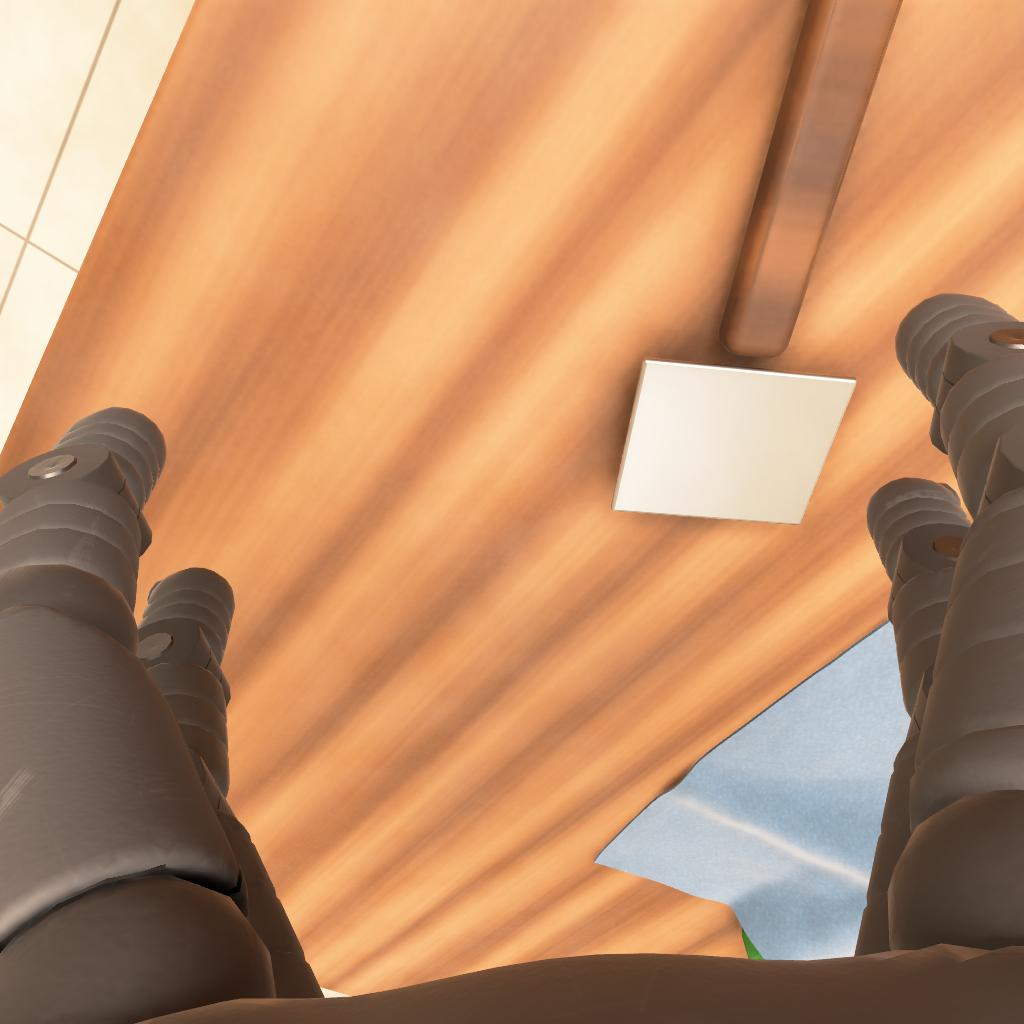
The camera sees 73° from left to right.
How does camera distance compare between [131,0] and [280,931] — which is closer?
[280,931]

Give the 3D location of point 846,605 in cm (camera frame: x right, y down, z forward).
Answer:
(13.7, 3.8, 28.4)

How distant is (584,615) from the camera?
28.3cm

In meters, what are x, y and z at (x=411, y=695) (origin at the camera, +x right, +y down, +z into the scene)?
(-0.044, 0.080, 0.305)

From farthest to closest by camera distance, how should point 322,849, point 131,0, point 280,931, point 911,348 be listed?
point 131,0
point 322,849
point 911,348
point 280,931

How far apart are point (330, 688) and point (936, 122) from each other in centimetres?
28.9

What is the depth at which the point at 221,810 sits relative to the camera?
0.101 m

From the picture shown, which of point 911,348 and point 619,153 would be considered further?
point 619,153

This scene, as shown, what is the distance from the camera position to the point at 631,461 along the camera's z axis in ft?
0.747

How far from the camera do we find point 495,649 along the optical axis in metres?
0.292

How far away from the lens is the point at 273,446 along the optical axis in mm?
238

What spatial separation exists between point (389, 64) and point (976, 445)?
0.168 metres

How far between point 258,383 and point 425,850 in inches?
10.46

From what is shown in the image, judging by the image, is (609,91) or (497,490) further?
(497,490)

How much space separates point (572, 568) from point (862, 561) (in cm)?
11.4

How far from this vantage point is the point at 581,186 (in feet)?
0.644

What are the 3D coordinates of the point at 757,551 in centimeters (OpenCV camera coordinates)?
(9.4, 1.5, 26.8)

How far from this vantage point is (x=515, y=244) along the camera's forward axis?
0.204 m

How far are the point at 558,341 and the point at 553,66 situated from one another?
7.4 centimetres

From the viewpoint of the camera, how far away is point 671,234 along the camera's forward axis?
20.4 centimetres

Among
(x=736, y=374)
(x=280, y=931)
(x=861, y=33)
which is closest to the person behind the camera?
(x=280, y=931)

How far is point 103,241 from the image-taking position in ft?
0.658

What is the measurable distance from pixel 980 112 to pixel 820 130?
52mm
